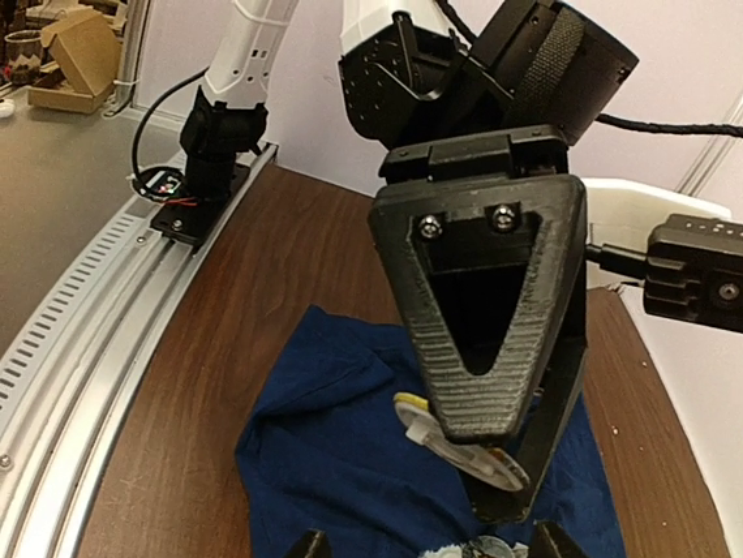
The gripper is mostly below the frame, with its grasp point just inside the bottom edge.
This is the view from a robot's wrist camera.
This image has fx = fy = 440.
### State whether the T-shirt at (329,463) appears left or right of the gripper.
left

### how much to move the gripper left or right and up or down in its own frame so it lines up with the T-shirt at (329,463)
It's 2.9in to the left and 5.8in down in the gripper's frame.

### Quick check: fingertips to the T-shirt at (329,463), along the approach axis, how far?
The T-shirt at (329,463) is 7.2in ahead.

